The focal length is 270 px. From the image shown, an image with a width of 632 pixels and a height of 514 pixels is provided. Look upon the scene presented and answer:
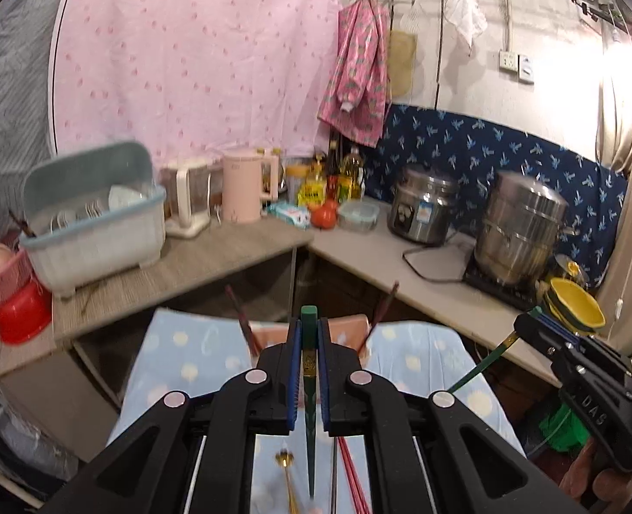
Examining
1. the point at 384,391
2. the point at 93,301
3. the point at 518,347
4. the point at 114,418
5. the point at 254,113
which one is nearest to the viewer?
the point at 384,391

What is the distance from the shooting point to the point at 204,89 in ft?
2.335

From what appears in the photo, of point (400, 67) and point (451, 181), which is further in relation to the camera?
point (400, 67)

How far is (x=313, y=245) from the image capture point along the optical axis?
2.848 feet

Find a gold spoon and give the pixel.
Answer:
(289,485)

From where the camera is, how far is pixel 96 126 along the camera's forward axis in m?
0.506

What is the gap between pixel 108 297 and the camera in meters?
0.475

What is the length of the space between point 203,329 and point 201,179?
1.558ft

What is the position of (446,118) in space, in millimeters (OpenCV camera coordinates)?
(559, -583, 925)

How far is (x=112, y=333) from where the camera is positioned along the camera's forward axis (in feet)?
2.461

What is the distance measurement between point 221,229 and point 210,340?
429mm

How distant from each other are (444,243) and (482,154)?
41.1 centimetres

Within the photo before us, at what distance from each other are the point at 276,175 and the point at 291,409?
857mm

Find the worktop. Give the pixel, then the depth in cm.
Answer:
[417, 356], 51.6 cm

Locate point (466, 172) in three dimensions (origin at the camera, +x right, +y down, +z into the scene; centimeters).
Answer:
(64.0, -35.4, 96.0)

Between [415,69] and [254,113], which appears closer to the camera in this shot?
[254,113]

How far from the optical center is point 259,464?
0.307 m

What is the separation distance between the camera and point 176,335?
49.1 cm

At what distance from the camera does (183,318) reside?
53.2 centimetres
